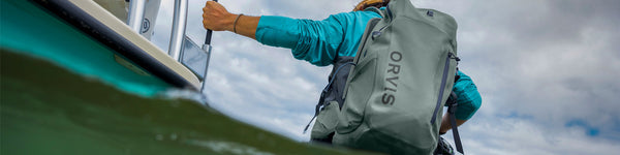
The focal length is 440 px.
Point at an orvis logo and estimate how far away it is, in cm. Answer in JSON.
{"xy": [392, 78], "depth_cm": 143.3}
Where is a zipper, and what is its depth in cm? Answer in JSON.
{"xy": [442, 86], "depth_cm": 152.9}
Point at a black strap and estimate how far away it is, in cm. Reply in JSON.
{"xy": [324, 93], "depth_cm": 172.6}
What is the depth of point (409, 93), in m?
1.407
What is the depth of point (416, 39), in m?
1.529
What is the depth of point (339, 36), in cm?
173.8
